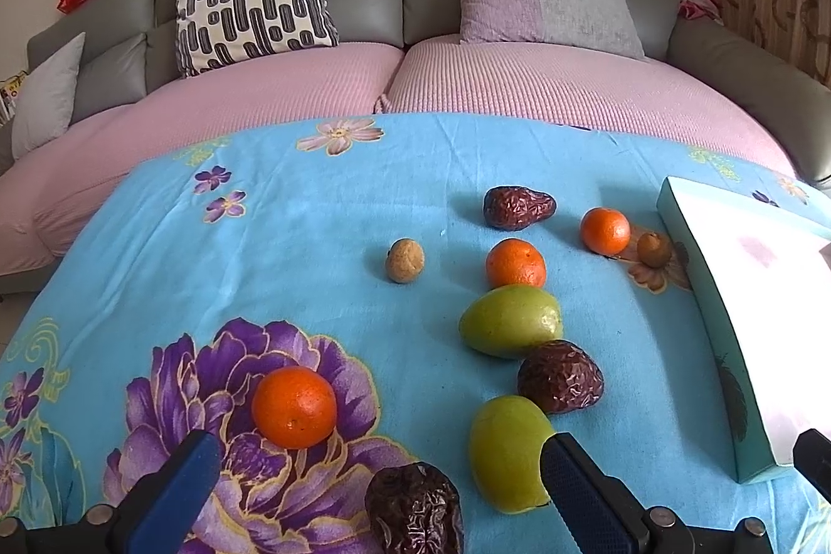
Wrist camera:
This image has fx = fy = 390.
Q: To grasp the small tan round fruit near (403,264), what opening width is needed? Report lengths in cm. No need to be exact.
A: 2
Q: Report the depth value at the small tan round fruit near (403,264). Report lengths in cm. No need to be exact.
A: 22
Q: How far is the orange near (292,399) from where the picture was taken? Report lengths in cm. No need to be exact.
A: 16
